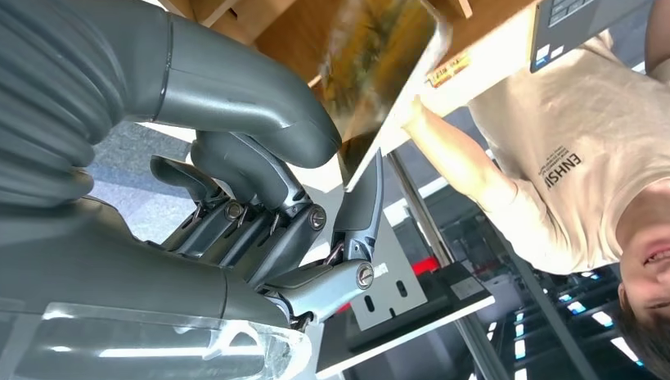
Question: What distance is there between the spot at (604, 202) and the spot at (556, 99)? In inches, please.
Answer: Around 8.3 in.

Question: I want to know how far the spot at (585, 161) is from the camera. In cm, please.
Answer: It's 60.9 cm away.

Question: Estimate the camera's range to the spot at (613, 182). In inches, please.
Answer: I'd estimate 23.1 in.

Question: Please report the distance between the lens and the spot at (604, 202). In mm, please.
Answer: It's about 592 mm away.

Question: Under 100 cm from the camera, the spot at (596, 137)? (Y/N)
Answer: Y.

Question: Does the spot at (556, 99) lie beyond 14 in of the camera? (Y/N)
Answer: Y.

